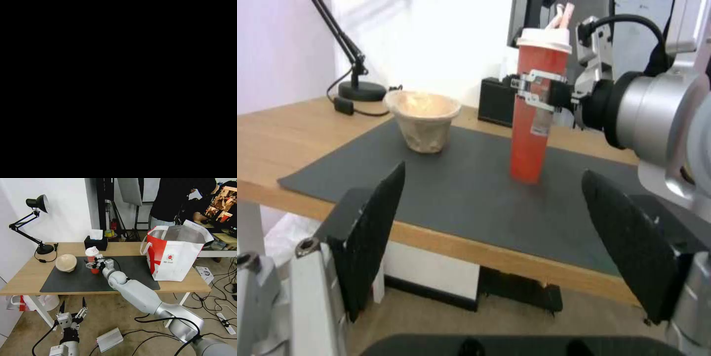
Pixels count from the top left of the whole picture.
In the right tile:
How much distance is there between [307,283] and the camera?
0.221ft

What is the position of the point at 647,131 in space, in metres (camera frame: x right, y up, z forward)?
(0.186, 0.038, 0.253)

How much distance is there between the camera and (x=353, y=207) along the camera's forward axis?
0.309 ft

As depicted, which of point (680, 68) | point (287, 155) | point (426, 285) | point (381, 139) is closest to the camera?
point (680, 68)

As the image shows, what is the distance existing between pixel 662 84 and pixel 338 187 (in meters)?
0.41

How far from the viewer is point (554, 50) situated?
0.35m

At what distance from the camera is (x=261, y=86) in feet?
2.59

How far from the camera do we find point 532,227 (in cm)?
33.8

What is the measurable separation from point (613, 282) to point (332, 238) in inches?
12.00

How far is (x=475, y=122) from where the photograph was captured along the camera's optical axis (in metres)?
0.73

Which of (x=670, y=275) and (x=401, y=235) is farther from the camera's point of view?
(x=401, y=235)

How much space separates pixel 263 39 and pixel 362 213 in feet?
3.23

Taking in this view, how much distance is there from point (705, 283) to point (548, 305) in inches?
54.05

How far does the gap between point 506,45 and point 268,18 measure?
0.78 meters

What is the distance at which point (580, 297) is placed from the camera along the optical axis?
141.5 cm

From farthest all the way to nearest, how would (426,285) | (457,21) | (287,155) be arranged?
(426,285) > (457,21) > (287,155)

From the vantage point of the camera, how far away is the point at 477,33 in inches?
33.44

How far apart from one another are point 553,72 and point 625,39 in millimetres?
2649

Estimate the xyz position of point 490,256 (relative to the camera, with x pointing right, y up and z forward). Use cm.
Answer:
(2.3, -7.3, 30.2)

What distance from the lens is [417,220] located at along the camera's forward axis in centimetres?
31.7

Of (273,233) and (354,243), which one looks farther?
(273,233)

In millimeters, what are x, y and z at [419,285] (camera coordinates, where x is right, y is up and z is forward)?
(-284, -419, 1266)
